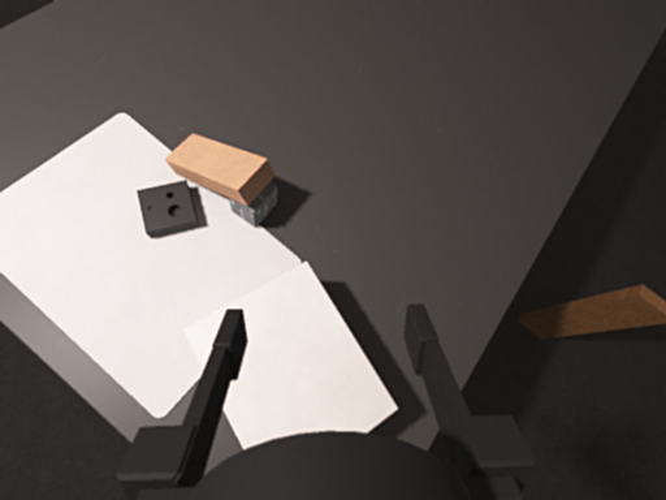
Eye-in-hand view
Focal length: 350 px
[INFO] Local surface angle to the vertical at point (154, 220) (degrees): 90
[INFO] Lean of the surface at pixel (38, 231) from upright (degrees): 90
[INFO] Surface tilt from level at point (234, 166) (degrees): 26
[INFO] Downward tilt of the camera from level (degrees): 69
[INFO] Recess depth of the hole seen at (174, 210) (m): 0.011
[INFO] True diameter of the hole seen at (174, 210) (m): 0.020
